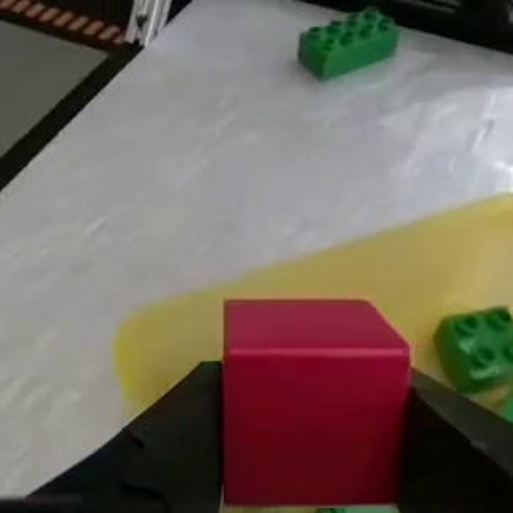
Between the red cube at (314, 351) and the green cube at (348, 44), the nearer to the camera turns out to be the red cube.
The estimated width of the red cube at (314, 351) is 0.030m.
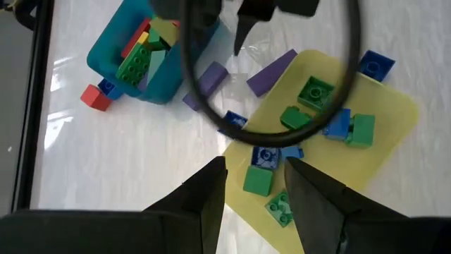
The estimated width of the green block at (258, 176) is 0.031m.
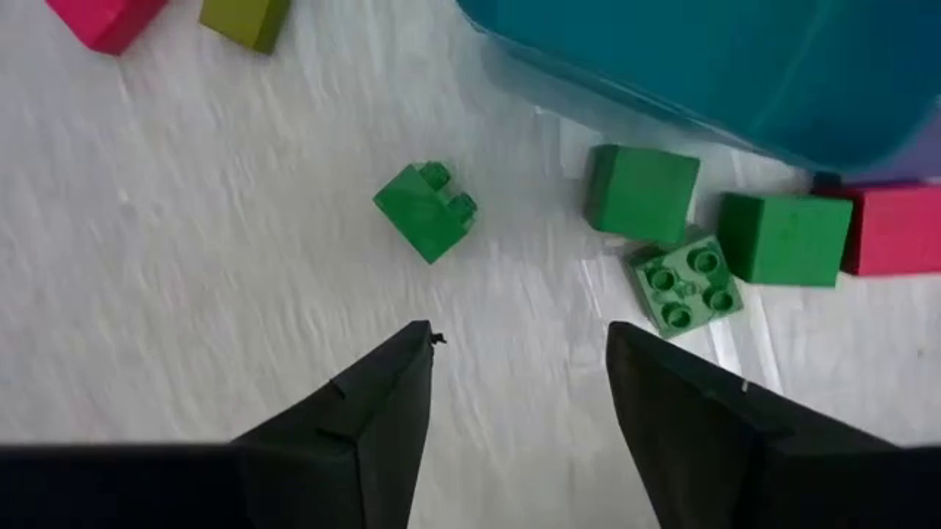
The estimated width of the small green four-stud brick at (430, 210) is 0.032m.
